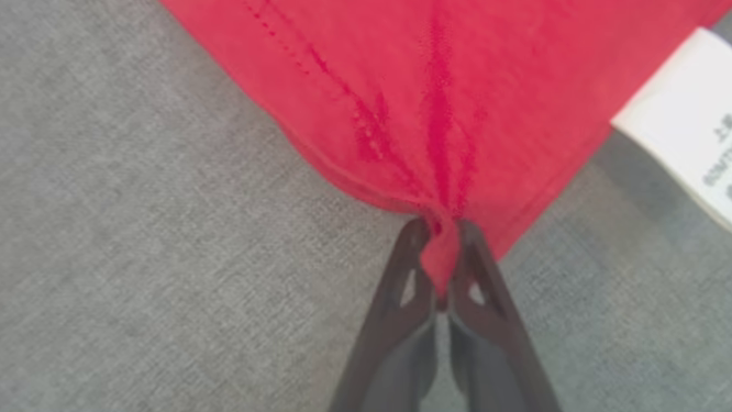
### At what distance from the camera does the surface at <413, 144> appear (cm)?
~12.1 centimetres.

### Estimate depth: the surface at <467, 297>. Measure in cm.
~8.3 centimetres.

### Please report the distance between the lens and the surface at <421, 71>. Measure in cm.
~12.4 centimetres.

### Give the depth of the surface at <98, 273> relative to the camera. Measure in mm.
~133 millimetres.

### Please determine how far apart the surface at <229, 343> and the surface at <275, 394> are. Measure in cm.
~1.6 centimetres.

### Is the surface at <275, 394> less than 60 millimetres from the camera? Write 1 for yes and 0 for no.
0

